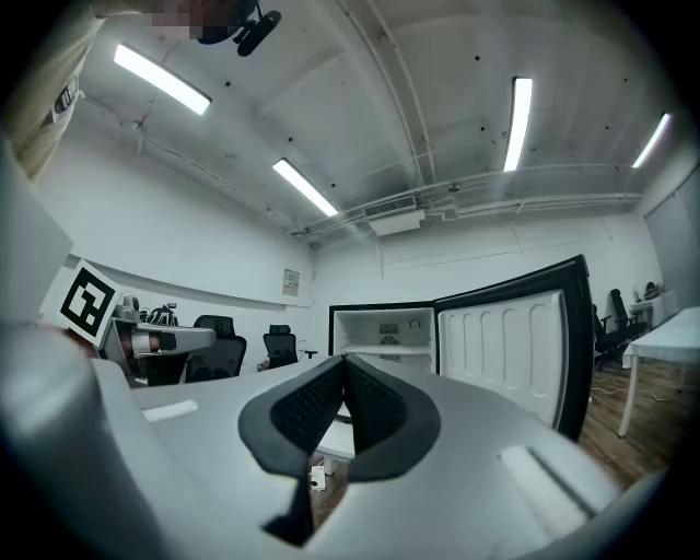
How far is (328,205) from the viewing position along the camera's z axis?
2310mm

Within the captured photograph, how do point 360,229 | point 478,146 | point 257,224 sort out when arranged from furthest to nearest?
point 360,229 > point 257,224 > point 478,146

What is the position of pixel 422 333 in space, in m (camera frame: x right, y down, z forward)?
(0.334, 0.253, 0.692)

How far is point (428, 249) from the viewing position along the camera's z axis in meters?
2.85

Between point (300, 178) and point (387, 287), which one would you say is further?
point (387, 287)

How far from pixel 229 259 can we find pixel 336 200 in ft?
7.15

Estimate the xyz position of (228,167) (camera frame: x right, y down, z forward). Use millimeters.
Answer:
(-1892, -1718, 1964)

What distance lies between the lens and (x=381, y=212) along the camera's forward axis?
260.1cm

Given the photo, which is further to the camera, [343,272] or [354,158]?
[343,272]

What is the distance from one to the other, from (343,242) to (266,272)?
1838 millimetres

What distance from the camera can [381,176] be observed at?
245.4 centimetres

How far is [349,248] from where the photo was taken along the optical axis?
3.69 meters

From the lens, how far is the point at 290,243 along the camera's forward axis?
3534 millimetres

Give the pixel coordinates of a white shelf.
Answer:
(382, 351)

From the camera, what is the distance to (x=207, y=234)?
6.598ft

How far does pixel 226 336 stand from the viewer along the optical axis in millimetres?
1053

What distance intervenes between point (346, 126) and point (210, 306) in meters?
3.11

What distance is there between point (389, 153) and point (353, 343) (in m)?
2.52
